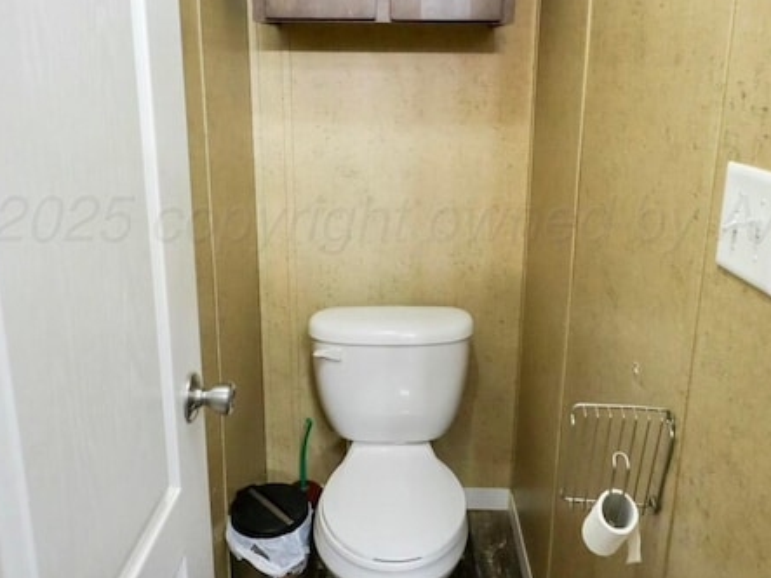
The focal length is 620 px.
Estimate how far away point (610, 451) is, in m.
0.975
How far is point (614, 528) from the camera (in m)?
0.841
